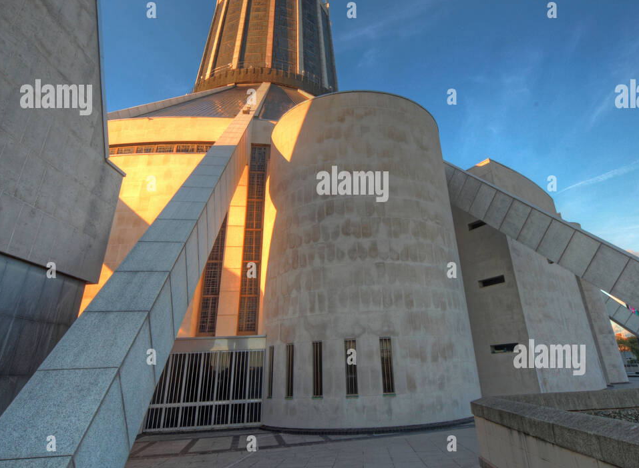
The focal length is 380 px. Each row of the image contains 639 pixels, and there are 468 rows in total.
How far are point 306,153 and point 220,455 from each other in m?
13.4

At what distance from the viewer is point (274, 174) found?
21591mm

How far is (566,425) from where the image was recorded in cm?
484

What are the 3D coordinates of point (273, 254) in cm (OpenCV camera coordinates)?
(-227, 99, 1963)

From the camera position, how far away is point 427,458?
9.93 meters

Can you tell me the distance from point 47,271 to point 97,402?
843cm

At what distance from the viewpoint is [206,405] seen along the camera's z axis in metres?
19.0

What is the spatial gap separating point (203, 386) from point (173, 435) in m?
2.23

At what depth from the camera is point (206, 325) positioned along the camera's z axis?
23.4m

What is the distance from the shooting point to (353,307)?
16.4m

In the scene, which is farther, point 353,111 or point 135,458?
point 353,111

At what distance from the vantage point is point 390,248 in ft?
55.9

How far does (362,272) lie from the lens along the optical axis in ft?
54.9

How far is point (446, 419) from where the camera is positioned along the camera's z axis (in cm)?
1540

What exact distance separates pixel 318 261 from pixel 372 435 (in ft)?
23.8

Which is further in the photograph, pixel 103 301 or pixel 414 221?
pixel 414 221

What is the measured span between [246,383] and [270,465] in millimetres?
9197

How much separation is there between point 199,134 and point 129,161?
5.04 meters

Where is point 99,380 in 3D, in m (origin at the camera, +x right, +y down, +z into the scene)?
(-3.66, 2.45, 6.85)

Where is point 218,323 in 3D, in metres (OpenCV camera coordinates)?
(-5.82, 5.19, 22.97)

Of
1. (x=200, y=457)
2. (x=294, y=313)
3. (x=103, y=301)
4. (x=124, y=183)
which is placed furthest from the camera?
(x=124, y=183)

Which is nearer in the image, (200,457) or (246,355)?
(200,457)

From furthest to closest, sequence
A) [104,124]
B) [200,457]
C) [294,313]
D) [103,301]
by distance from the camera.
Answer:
1. [294,313]
2. [104,124]
3. [200,457]
4. [103,301]
